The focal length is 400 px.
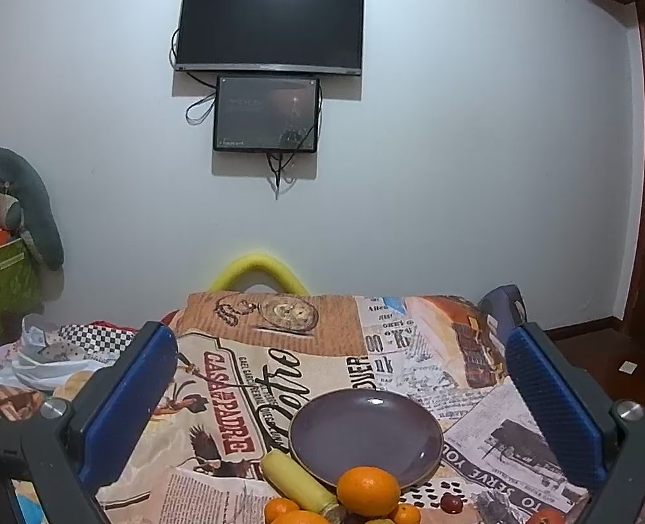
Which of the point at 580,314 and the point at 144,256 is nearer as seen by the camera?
the point at 144,256

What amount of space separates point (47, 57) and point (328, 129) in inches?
51.06

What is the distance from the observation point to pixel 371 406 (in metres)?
0.53

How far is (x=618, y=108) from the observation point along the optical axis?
1.62 metres

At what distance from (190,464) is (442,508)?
28.6cm

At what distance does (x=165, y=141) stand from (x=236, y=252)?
0.52m

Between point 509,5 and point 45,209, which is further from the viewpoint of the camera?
point 509,5

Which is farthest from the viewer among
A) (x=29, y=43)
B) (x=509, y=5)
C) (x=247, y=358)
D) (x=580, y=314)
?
(x=580, y=314)

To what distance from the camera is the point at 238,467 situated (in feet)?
1.34

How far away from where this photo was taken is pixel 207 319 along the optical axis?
737mm

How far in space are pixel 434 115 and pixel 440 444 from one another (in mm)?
1392

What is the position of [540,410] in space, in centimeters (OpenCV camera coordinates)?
(5.7, 4.2, 9.0)

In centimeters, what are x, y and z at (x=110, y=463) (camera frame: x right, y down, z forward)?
(-4.9, 4.8, 7.3)

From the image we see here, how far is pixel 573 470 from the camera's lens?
6.9 centimetres

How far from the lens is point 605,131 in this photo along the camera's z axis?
164.0 cm

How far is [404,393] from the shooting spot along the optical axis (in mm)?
595

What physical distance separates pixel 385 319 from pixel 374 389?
28.6cm

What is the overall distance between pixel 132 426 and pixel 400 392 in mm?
578

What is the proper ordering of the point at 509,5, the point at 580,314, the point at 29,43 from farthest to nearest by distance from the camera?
the point at 580,314 → the point at 509,5 → the point at 29,43

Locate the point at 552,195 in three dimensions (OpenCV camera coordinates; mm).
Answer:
(1121, -298, 1680)

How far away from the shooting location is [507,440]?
463 millimetres

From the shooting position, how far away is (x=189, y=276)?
1.55 metres

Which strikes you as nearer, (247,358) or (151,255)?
(247,358)
